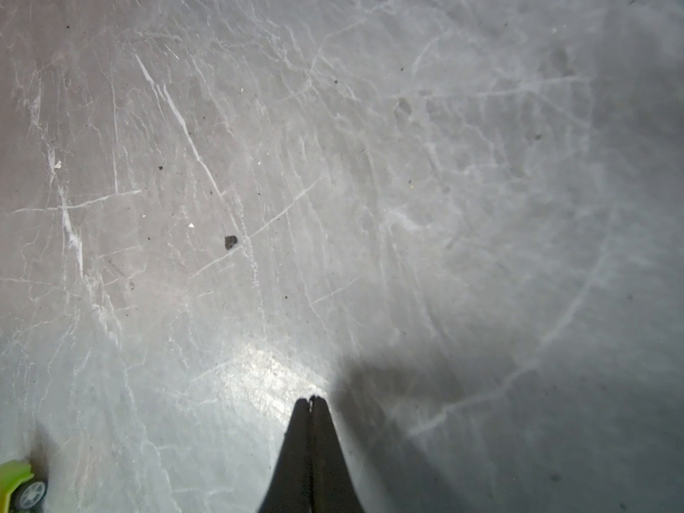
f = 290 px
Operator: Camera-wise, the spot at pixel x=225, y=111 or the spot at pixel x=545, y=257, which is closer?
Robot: The spot at pixel x=545, y=257
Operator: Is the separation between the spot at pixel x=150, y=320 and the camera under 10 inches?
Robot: Yes
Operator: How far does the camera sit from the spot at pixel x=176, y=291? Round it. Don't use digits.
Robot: Five inches
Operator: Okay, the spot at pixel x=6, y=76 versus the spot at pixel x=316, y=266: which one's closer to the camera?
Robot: The spot at pixel x=316, y=266
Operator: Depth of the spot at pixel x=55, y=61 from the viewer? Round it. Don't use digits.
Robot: Eight inches
